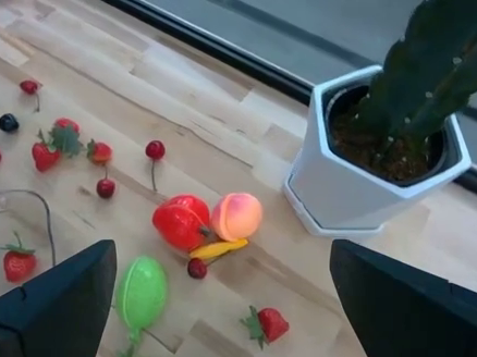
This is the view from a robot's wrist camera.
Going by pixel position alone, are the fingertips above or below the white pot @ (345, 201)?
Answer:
below
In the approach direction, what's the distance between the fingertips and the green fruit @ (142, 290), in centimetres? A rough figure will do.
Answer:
19
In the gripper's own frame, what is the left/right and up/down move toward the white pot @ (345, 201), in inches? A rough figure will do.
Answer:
right 5, down 3
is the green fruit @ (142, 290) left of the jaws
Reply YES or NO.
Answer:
YES
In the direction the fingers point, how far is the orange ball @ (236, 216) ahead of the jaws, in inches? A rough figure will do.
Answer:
10
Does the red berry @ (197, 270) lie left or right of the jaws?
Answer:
left
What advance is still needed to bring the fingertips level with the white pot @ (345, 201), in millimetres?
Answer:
214
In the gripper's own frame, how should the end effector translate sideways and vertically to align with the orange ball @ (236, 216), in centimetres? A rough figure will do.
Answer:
right 3, down 10
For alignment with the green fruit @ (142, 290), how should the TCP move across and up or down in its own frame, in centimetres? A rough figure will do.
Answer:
left 7, down 15
